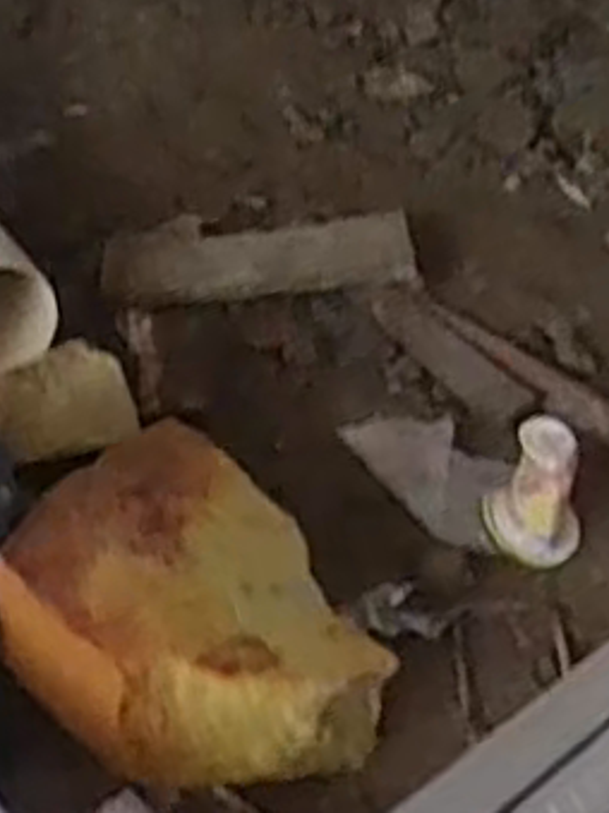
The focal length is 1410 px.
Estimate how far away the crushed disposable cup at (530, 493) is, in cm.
98.4
